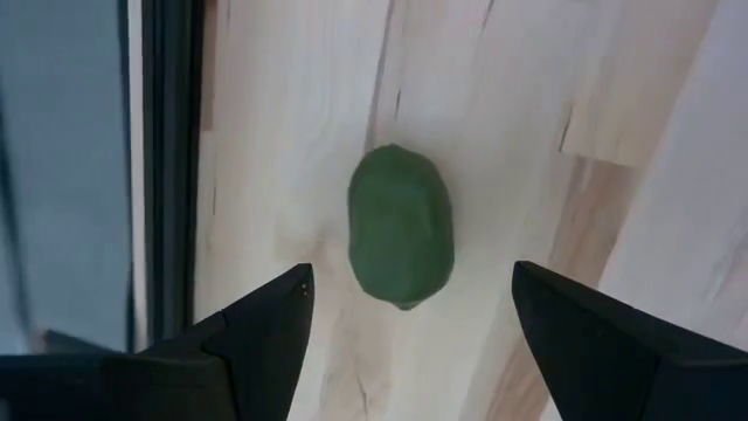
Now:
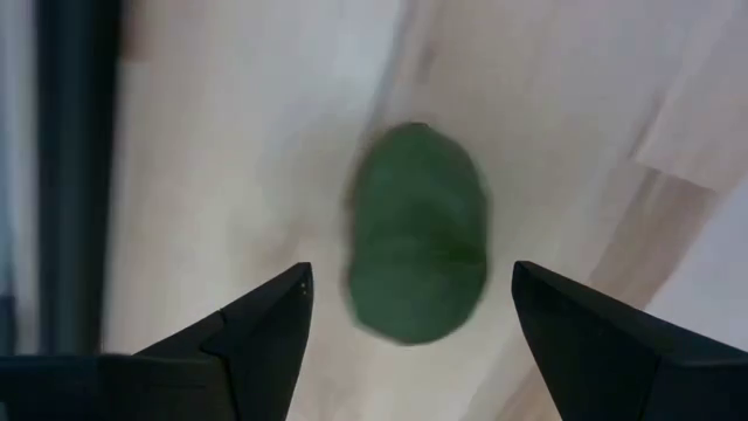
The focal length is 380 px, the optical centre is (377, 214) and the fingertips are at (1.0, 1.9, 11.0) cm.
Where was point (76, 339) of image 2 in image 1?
[175, 332]
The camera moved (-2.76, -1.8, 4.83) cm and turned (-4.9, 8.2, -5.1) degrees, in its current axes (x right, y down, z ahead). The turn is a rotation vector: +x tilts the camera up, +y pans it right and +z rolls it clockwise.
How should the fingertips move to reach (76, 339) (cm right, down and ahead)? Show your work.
Same point in image 1: (175, 332)
Lens distortion: small
Corrected for the turn = (175, 332) rotated by (4.9, -8.2, 5.1) degrees = (95, 284)
Shift in y = 284 - 339 = -55 px
Pixels from centre = 284 - 214 = 70 px
Depth = (focal length * move down - pixels from centre * move ahead) / shift = (380 * (-1.8) - 70 * 4.83) / (-55) = (-684 - 338.1) / (-55) = -1022.1 / (-55) = 18.6 cm
Right of the camera ≈ -15.0 cm
Down from the camera ≈ 6.2 cm
From the fingertips = (right, down, depth) - fingertips = (-15.0, 6.2, 18.6) - (1.0, 1.9, 11.0) = (-16.0, 4.3, 7.6) cm
If I closed now, would that point be between the fingertips? no
